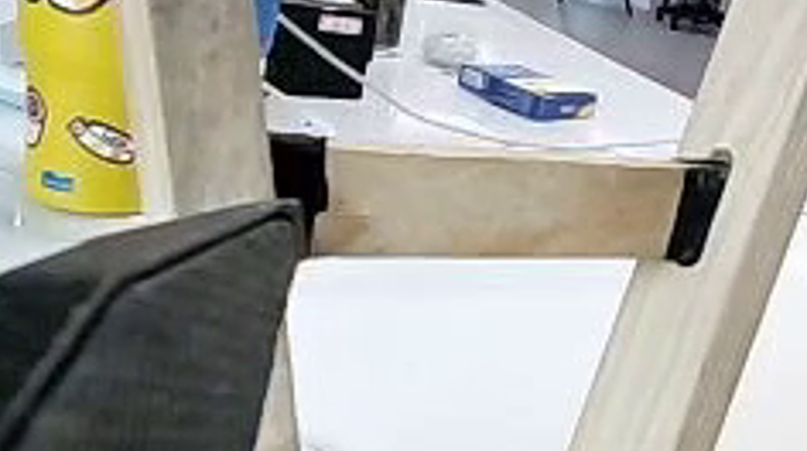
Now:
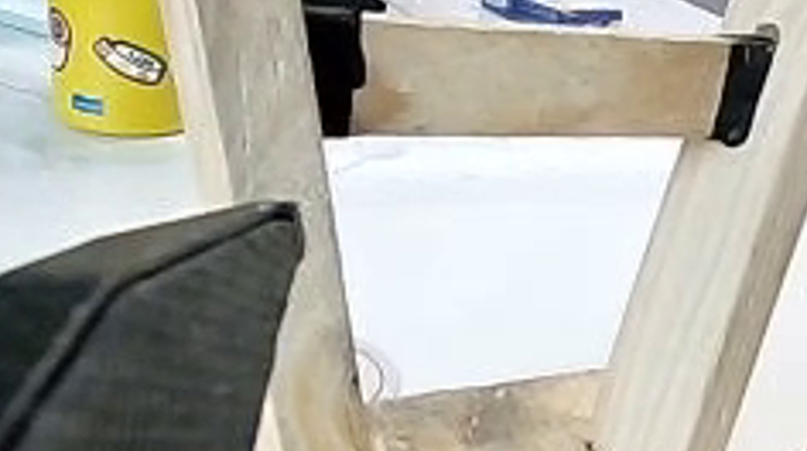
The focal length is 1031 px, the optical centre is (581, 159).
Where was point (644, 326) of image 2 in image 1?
[595, 440]
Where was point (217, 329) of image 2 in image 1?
on the gripper
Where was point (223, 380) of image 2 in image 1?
on the gripper
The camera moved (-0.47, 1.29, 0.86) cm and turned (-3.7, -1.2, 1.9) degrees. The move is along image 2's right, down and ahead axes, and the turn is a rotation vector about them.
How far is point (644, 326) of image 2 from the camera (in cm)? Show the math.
Same point in image 1: (595, 440)
Lens distortion: small
Without the rotation = (595, 440) rotated by (3.7, 1.2, -1.9) degrees = (624, 369)
Parallax in y = 369 - 326 = 43 px
Pixels from centre = 369 - 159 = 210 px
Depth = (focal length · move down - pixels from centre · move ahead) / parallax = (1031 · 1.29 - 210 · 0.86) / 43 = (1329.99 - 180.6) / 43 = 1149.39 / 43 = 26.7 cm
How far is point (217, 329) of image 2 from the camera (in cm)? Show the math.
Same point in image 1: it moves with the camera, so can't triangulate
Depth ≈ 8.1 cm
